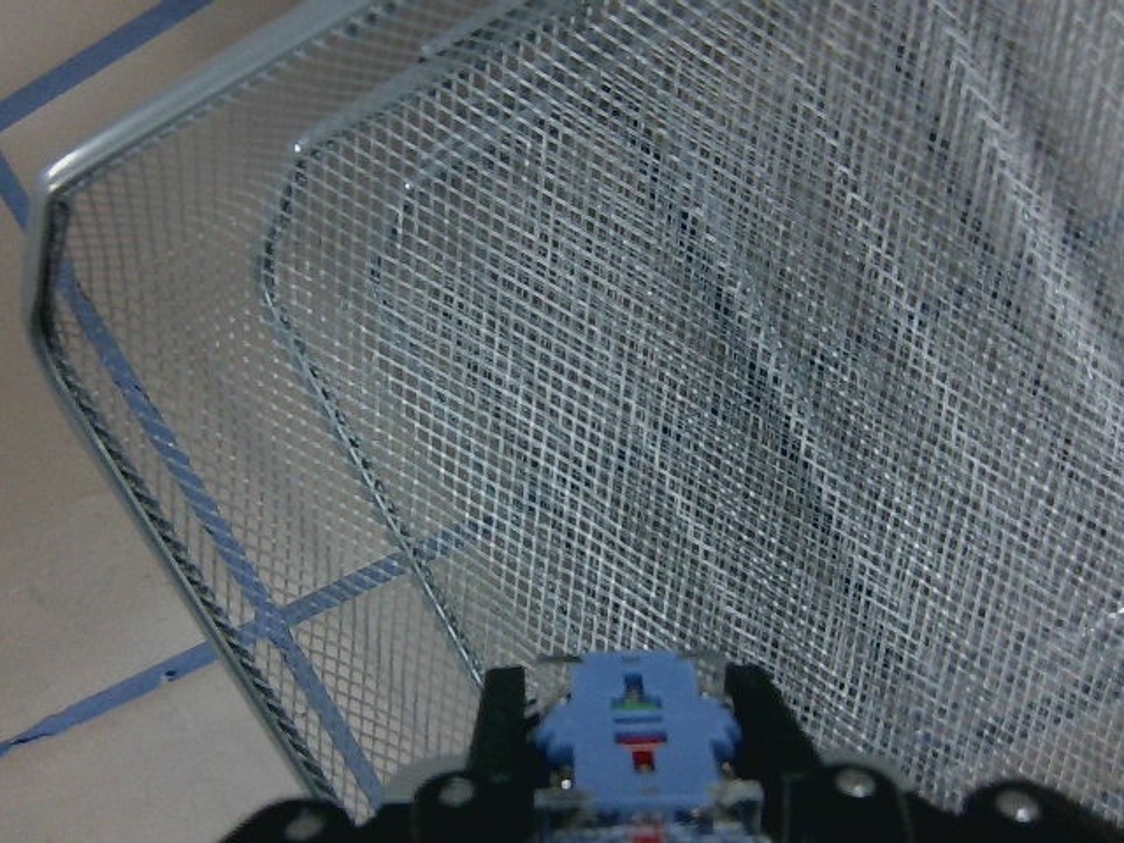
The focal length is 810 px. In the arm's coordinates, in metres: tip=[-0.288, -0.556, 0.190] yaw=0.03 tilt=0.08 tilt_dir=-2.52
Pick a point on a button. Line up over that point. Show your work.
Button: at (634, 736)
Going straight down, the gripper lands at: (624, 518)
Offset right in the image: about 0.001 m
Offset up in the image: about 0.011 m (as if seen from straight overhead; perspective puts the point's pixel below the landing spot)
Image right, in the arm's axes = (cos(yaw), sin(yaw)) = (cos(0.03), sin(0.03)) = (1.000, 0.030)
Image up, in the arm's axes = (-sin(yaw), cos(yaw)) = (-0.030, 1.000)
Move = offset right * image right + offset up * image up = 0.001 * (1.000, 0.030) + 0.011 * (-0.030, 1.000) = (0.001, 0.011) m
Target = tip + move = (-0.288, -0.556) + (0.001, 0.011) = (-0.287, -0.545) m
Distance to move = sqrt(0.001^2 + 0.011^2) = 0.011 m
Lined up before the move (within 0.02 m)? 0.011 < 0.02, so yes
